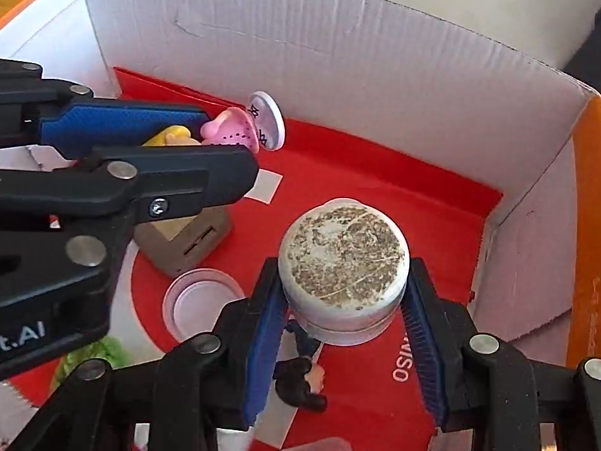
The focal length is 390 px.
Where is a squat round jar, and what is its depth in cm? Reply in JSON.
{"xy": [344, 272], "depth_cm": 9.5}
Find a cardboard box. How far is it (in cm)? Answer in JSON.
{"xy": [377, 43], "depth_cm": 16.2}
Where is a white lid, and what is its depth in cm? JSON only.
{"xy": [202, 301], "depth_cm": 17.5}
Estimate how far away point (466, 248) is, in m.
0.203
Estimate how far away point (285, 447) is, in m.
0.139
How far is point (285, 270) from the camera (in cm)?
9.7
